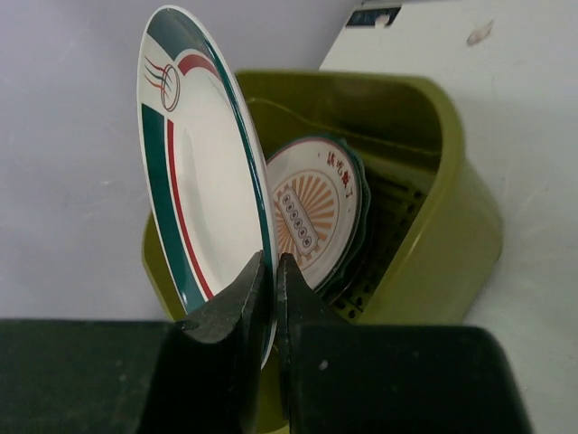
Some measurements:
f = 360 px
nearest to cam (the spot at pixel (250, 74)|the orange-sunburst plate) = orange-sunburst plate
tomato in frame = False.
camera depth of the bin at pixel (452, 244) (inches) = 8.5
